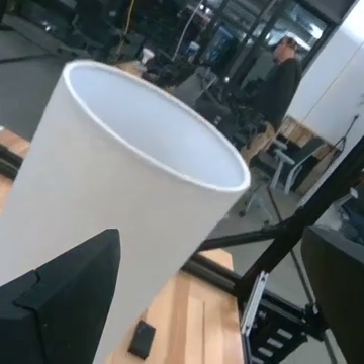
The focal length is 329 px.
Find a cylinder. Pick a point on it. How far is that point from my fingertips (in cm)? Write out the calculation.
Where the fingertips would meet: at (216, 242), depth ≈ 11.0 cm
Cylinder: at (125, 192), depth ≈ 18.8 cm
Forward = object depth - fingertip depth = 18.8 - 11.0 = 7.8 cm
Right of the fingertips ≈ -4.5 cm
Down from the fingertips ≈ -1.5 cm
Total distance = √(forward² + right² + down²) = √(7.8² + (-4.5)² + (-1.5)²) = 9.1 cm
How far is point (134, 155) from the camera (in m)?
0.179
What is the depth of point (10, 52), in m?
3.848
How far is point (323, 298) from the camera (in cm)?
9.4
